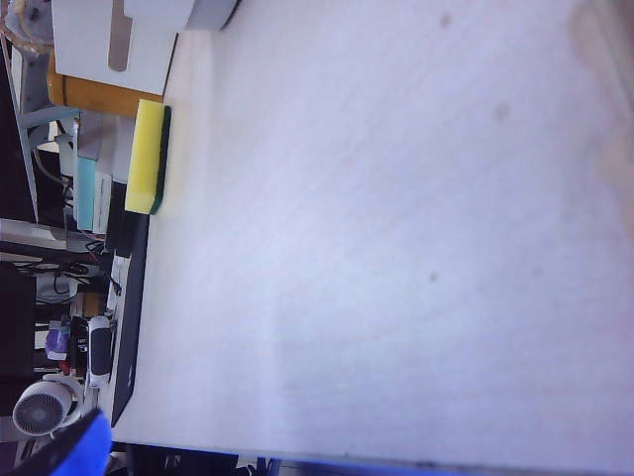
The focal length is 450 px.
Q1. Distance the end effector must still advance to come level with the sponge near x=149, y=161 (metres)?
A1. 0.363

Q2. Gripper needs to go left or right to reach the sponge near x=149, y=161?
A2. left

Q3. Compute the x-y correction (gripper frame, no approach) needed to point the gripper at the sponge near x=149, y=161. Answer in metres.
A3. 0.174 left and 0.092 down

